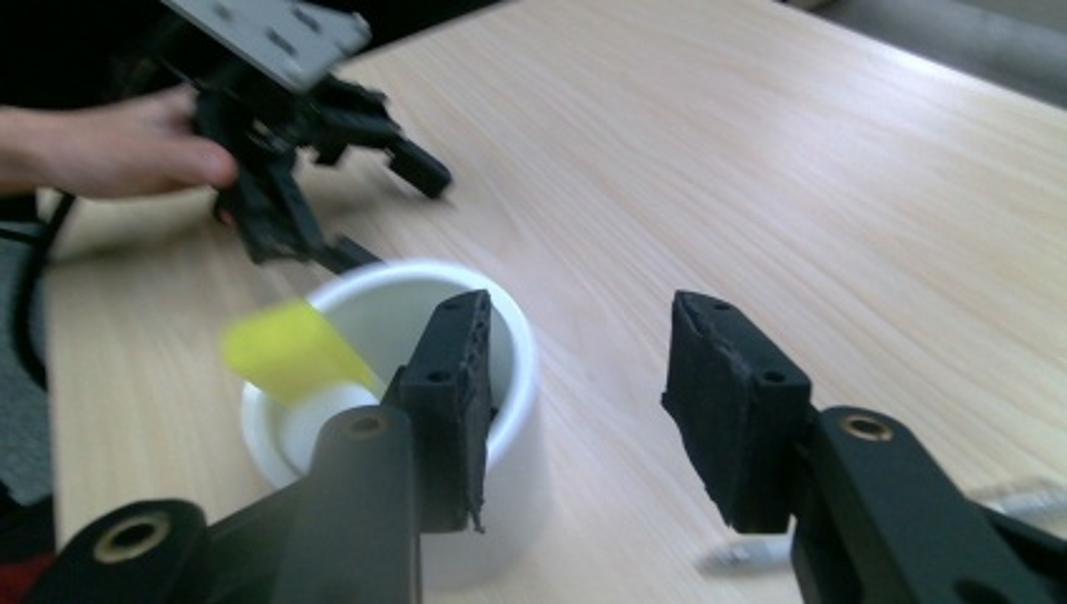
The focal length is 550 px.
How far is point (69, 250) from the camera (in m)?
0.36
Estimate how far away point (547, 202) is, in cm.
34.6
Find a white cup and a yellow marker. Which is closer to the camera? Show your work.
White cup: at (378, 300), depth ≈ 18.9 cm
Yellow marker: at (288, 351), depth ≈ 13.0 cm
Comparison: 13.0 < 18.9
Closer to the camera: yellow marker
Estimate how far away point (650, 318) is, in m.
0.28
